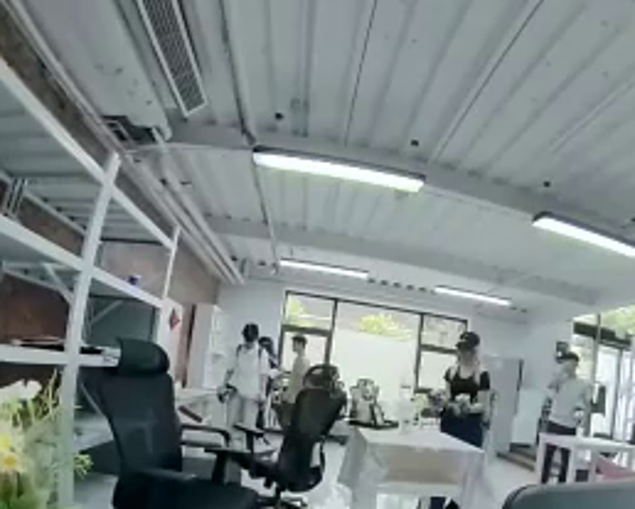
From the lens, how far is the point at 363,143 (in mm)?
3273

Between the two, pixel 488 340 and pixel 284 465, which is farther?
pixel 488 340

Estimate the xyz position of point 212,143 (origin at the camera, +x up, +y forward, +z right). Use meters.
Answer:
(0.927, 3.259, -0.859)

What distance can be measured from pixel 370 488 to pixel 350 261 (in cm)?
404.9

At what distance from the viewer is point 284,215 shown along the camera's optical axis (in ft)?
16.446

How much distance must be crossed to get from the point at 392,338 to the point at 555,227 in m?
2.771

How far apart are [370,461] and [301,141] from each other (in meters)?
2.631

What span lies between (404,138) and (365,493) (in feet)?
8.700

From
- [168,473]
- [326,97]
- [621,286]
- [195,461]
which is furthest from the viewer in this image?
[621,286]

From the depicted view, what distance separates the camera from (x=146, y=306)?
2.835 metres

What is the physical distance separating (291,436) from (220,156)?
2.763 m

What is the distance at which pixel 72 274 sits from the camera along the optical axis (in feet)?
5.933

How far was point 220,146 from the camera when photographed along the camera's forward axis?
3.257 m

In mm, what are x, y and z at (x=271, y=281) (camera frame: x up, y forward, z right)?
(-378, 5588, -663)

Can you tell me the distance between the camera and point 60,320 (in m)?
2.479

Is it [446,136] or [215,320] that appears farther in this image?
[215,320]

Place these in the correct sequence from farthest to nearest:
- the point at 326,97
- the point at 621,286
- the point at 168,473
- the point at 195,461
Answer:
the point at 621,286 → the point at 326,97 → the point at 195,461 → the point at 168,473

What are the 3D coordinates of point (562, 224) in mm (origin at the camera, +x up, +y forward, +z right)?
(370, 2844, 2021)

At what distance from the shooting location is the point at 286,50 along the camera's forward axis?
2.457 meters

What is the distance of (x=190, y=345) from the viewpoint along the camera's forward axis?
520.1 cm

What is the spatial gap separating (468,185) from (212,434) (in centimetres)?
289.6

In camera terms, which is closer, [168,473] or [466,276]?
[168,473]

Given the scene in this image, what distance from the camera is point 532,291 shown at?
4873 millimetres
